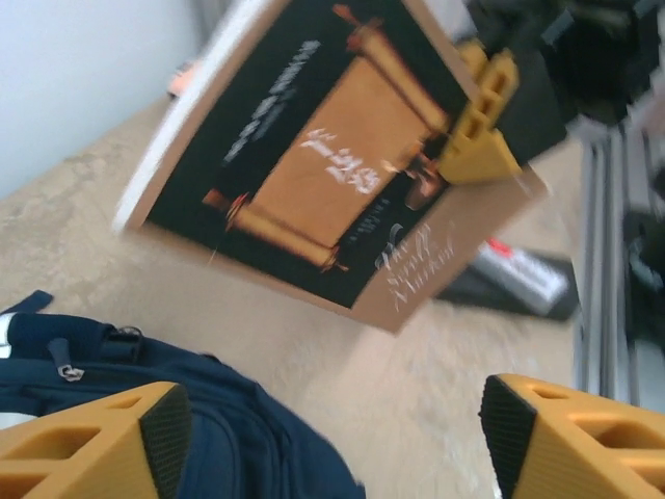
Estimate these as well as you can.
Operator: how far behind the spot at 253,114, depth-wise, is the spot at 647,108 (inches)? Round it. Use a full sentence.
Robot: Along the optical axis, the spot at 647,108 is offset behind the spot at 253,114 by 18 in.
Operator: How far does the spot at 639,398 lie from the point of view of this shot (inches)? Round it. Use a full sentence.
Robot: The spot at 639,398 appears at a camera distance of 13 in.
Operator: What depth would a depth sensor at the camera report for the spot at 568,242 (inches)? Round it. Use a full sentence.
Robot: The range from the camera to the spot at 568,242 is 18 in.
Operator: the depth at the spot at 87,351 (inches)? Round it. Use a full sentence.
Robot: The photo places the spot at 87,351 at a depth of 13 in.
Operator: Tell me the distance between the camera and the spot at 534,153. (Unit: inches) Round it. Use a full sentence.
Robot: The spot at 534,153 sits 8 in from the camera.
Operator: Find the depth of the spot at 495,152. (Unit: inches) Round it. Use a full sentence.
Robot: The photo places the spot at 495,152 at a depth of 8 in.
